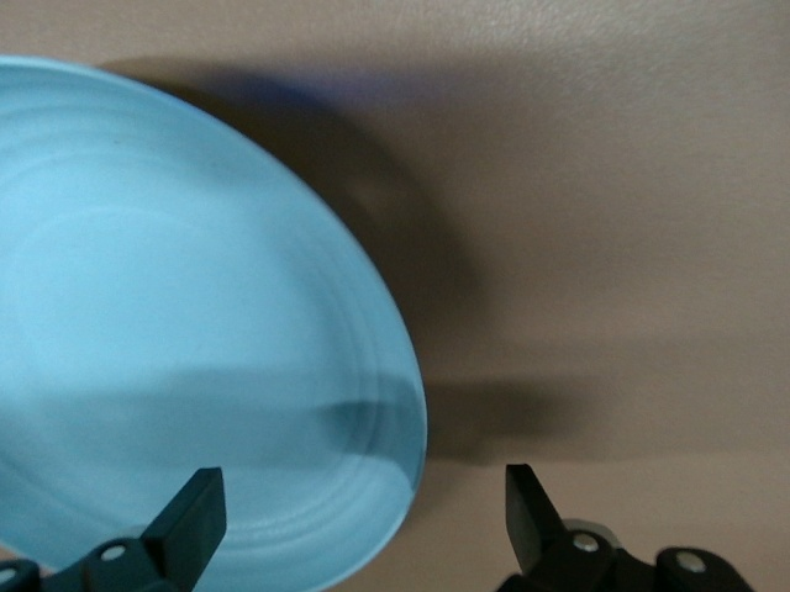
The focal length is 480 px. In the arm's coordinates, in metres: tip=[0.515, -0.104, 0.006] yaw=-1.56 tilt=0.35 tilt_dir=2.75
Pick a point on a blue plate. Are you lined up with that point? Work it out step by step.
Blue plate: pixel (195, 317)
Spot straight below the gripper: (368, 465)
Offset right in the image: about -0.056 m
Offset up in the image: about 0.052 m
Image right, in the arm's axes = (cos(yaw), sin(yaw)) = (cos(-1.56), sin(-1.56)) = (0.011, -1.000)
Image up, in the arm's axes = (-sin(yaw), cos(yaw)) = (1.000, 0.011)
Move = offset right * image right + offset up * image up = -0.056 * (0.011, -1.000) + 0.052 * (1.000, 0.011) = (0.051, 0.057) m
Target = tip + move = (0.515, -0.104) + (0.051, 0.057) = (0.566, -0.047) m
Distance to move = sqrt(0.051^2 + 0.057^2) = 0.076 m
Lined up (within 0.02 m)? 0.076 >= 0.02, so no
